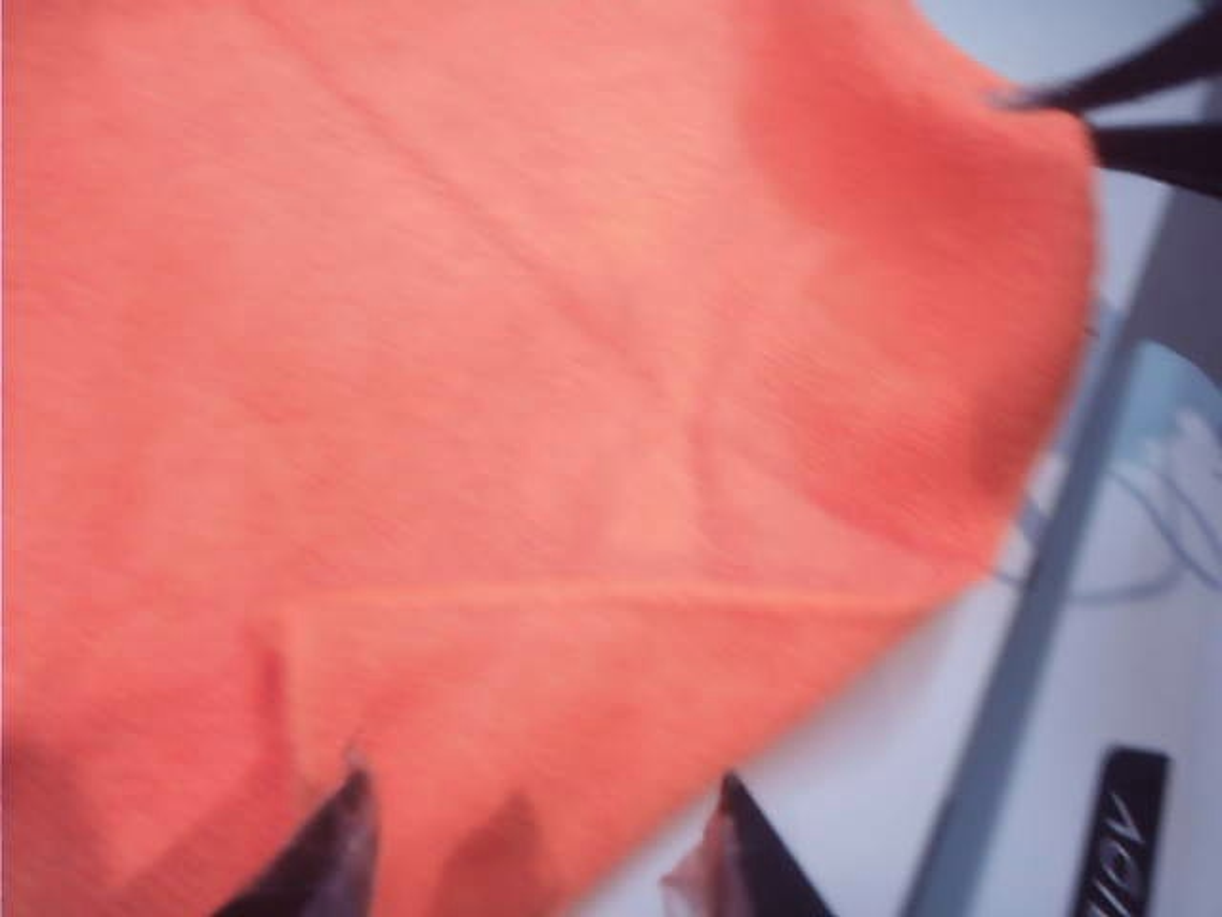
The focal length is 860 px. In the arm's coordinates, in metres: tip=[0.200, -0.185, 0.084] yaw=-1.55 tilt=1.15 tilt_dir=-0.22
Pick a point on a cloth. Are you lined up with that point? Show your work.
Cloth: at (495, 381)
Going straight down, the gripper lands at: (407, 868)
Offset right in the image ≈ 0.005 m
Offset up in the image ≈ 0.099 m
Image right, in the arm's axes = (cos(yaw), sin(yaw)) = (cos(-1.55), sin(-1.55)) = (0.021, -1.000)
Image up, in the arm's axes = (-sin(yaw), cos(yaw)) = (1.000, 0.021)
Move = offset right × image right + offset up × image up = 0.005 × (0.021, -1.000) + 0.099 × (1.000, 0.021) = (0.099, -0.003) m
Goal = tip + move = (0.200, -0.185) + (0.099, -0.003) = (0.299, -0.188) m
Length of the move = √(0.099² + (-0.003)²) = 0.099 m
Lined up (within 0.02 m)? 0.099 ≥ 0.02, so no
